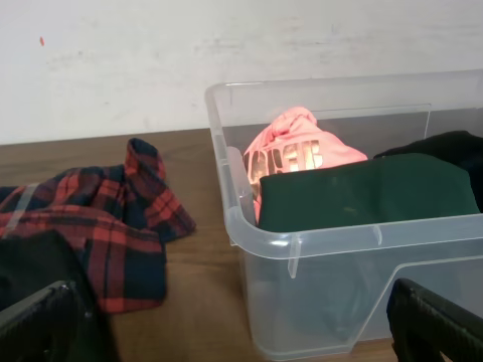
Q1. In this image, is the pink garment @ (294, 147) less than 40 cm from the tips of the fingers?
A: No
B: Yes
A1. B

Q2. How big is the sideways gap from the hand to the plaid cloth @ (110, 206), and which way?
A: 11.9 cm to the left
B: 11.9 cm to the right
A2. A

Q3. What distance along the pointing axis separates the jaws from the plaid cloth @ (110, 206)?
A: 11.8 cm
B: 21.9 cm
A3. B

Q4. From this vantage point, how far off is the dark garment @ (400, 187)?
A: 48.7 cm
B: 27.5 cm
C: 86.2 cm
D: 152.7 cm
A4. B

Q5. Side of the dark garment @ (400, 187) with respect to the end effector: left or right?
A: left
B: right
A5. B

